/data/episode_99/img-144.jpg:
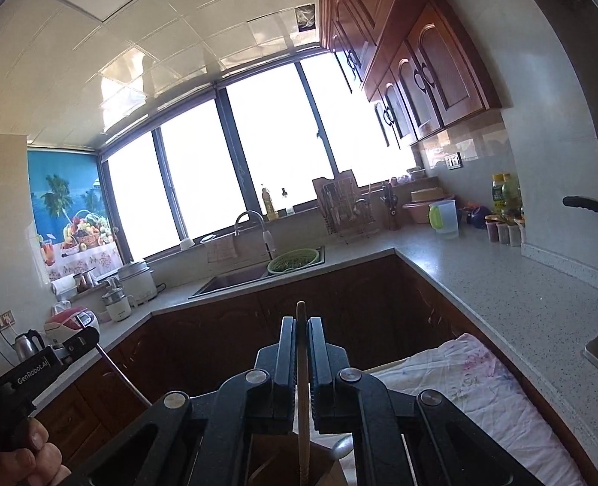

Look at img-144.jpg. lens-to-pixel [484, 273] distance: 0.6 m
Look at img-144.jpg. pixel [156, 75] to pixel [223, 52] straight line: 0.5 m
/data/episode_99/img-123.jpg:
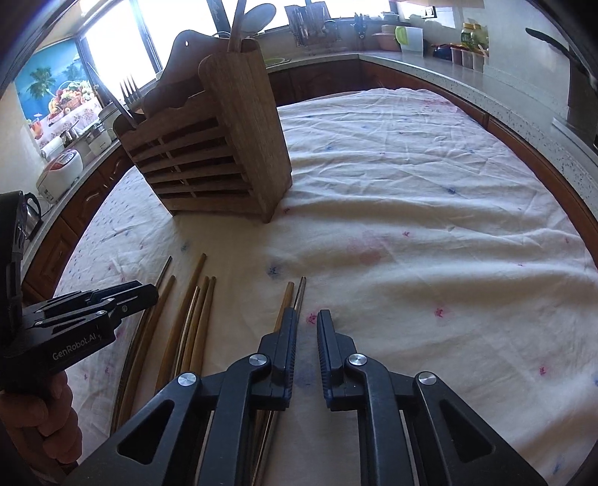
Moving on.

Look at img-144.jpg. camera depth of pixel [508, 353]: 0.3 m
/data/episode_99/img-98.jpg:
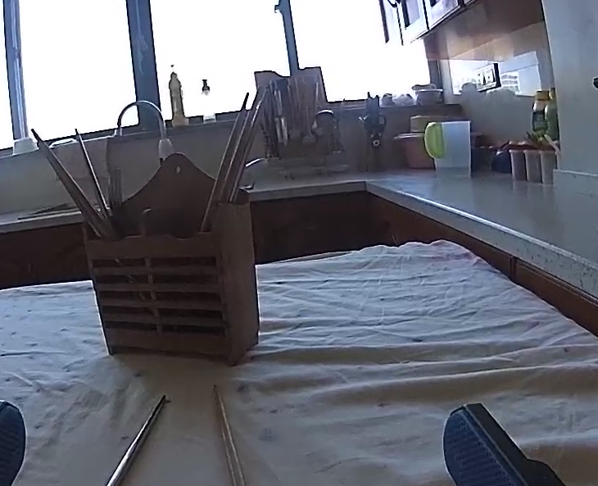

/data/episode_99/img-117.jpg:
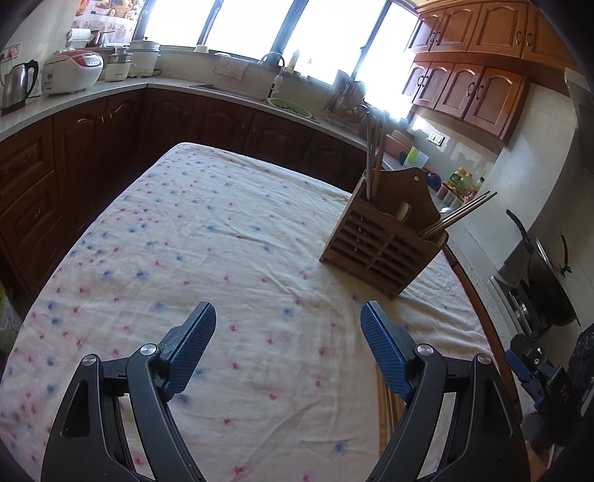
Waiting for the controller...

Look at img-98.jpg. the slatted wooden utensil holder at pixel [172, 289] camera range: 0.4 m
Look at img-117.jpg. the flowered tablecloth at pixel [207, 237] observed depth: 0.3 m
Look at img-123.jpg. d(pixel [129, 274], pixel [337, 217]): 0.2 m
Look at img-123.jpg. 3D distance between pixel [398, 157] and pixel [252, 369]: 0.2 m
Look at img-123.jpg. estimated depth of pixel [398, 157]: 0.2 m
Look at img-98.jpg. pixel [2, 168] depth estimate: 2.0 m
